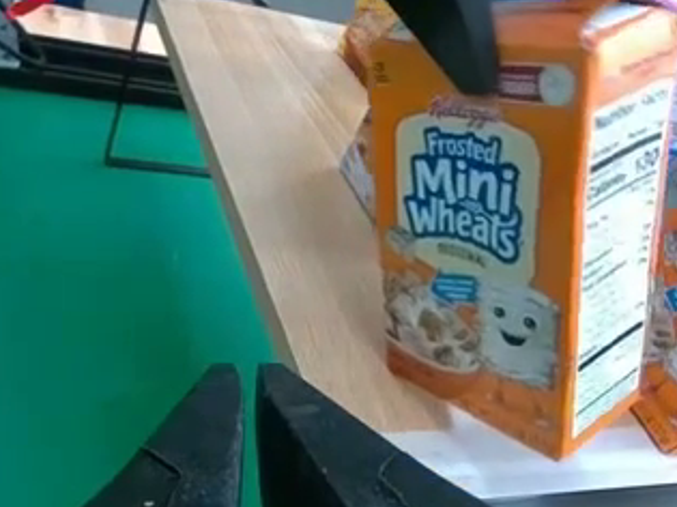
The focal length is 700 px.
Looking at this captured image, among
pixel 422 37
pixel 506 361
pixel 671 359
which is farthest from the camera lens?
pixel 671 359

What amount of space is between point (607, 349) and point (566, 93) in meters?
0.081

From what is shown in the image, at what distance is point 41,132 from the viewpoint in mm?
528

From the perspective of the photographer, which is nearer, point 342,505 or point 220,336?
point 342,505

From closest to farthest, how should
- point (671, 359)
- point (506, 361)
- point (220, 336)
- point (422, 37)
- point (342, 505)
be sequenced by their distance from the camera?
point (342, 505), point (422, 37), point (506, 361), point (671, 359), point (220, 336)

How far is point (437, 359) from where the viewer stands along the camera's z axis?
0.812ft

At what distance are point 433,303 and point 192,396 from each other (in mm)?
153

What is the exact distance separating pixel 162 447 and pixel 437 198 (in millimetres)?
153

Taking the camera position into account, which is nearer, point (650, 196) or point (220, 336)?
point (650, 196)

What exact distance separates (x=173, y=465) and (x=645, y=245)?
180mm

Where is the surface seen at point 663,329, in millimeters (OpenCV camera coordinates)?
(125, 31, 303)

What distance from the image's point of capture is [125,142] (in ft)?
1.848

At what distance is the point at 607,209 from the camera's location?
0.647ft

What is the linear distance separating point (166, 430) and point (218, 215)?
474mm

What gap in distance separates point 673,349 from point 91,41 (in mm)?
575

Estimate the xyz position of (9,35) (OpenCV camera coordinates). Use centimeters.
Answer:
(-28.0, -18.9, 56.3)

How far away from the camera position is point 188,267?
1.591ft

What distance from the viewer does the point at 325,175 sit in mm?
360

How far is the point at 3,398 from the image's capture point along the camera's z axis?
1.126ft

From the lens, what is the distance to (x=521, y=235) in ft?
0.667

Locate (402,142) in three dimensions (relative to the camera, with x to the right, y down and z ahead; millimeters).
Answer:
(17, -32, 211)

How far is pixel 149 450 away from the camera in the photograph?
7.2 cm
